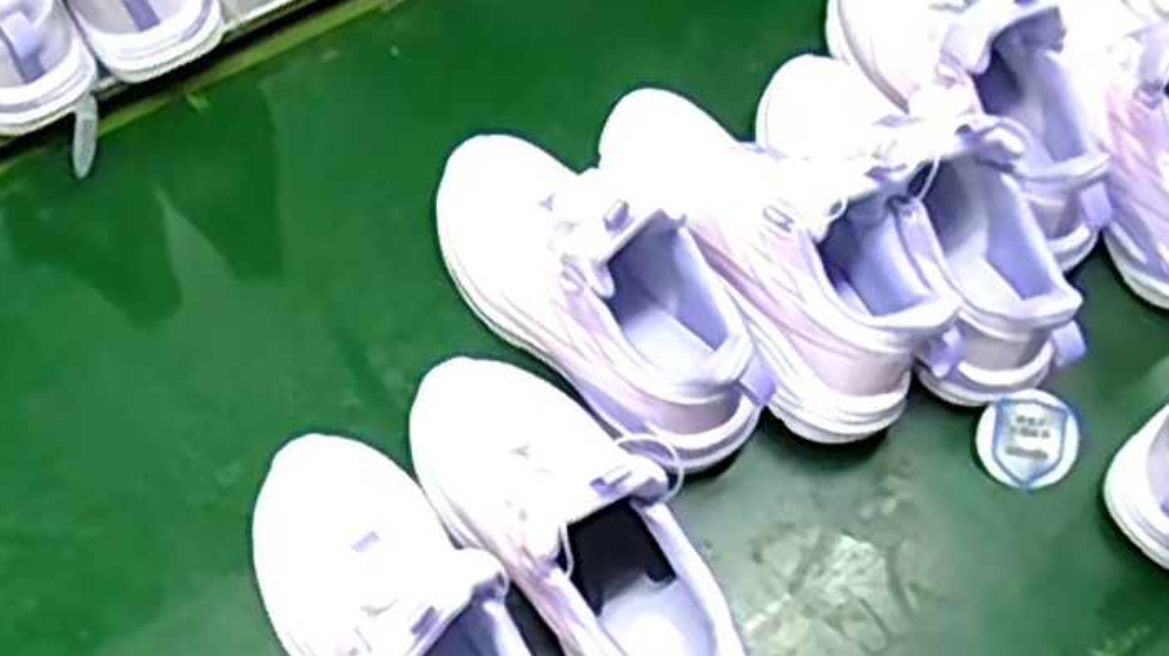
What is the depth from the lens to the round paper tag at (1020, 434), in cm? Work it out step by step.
Opposite edges: (974, 440), (1081, 440)
True size across the view: about 5.4 cm
Apparent size = 1081 - 974 = 107 px
Focal length: about 1280 px
Depth = focal length * true size / apparent size = 1280 * 5.4 / 107 = 64.6 cm
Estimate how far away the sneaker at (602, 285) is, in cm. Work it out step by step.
Opposite edges: (448, 158), (758, 422)
True size across the view: about 20.2 cm
Apparent size = sqrt((758 - 448)^2 + (422 - 158)^2) = 407 px
Depth = focal length * true size / apparent size = 1280 * 20.2 / 407 = 63.5 cm
